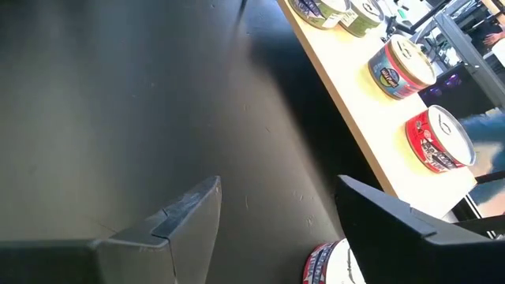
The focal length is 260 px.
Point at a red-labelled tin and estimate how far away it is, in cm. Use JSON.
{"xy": [439, 140], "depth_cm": 30.0}
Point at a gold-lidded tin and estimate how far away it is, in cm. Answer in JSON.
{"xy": [400, 67], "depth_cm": 32.9}
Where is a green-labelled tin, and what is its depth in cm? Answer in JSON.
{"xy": [364, 18], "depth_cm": 36.7}
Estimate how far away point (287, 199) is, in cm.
25.3
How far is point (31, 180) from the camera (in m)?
0.16
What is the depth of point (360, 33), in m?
0.39
